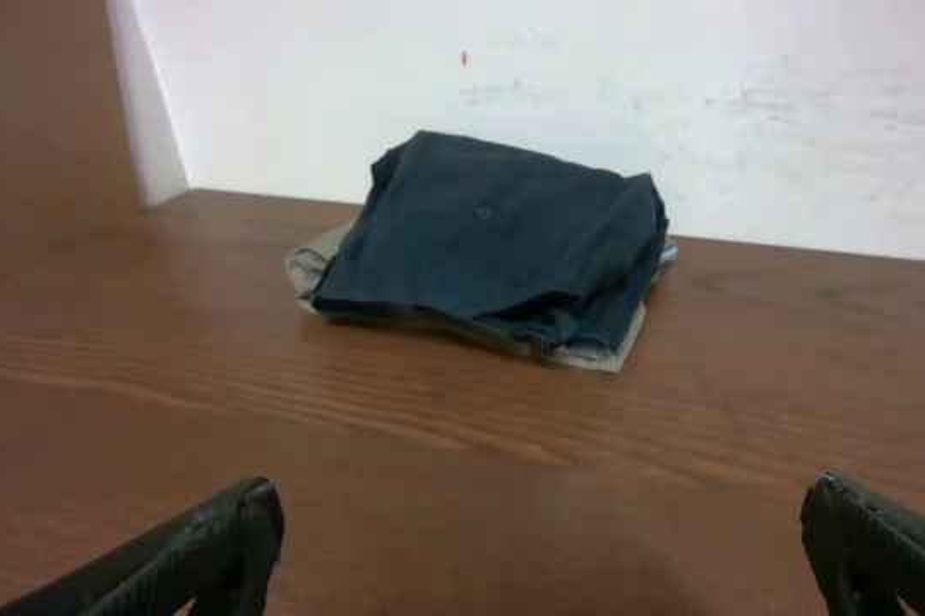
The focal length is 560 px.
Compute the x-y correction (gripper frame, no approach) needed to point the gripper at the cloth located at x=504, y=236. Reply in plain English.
Move 3.2 centimetres left and 6.9 centimetres down.

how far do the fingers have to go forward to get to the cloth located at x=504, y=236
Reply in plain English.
Approximately 34.4 centimetres.

